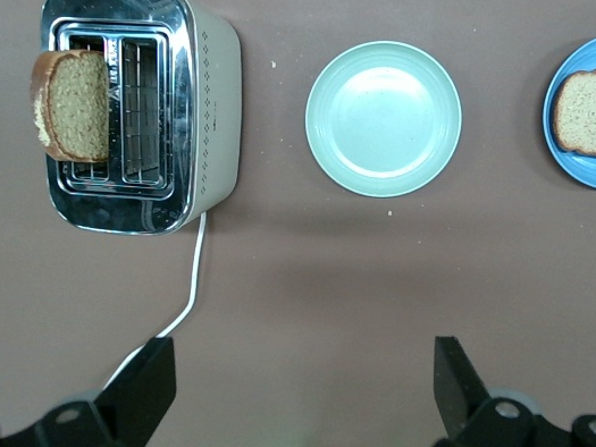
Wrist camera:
- what's the in-plane offset to the bread slice at pixel column 69, row 86 from the tool tip's line
I need it in cm.
- Jog 23.0 centimeters left and 12.5 centimeters up.
- In gripper terms, how much left/right and up/down until the tool tip points at the toaster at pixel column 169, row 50 in cm?
- 14.5 centimeters left and 16.1 centimeters up should do it.
- Distance from the jaw tips to the toaster along the approach axis in cm?
- Around 26.2 centimeters to go.
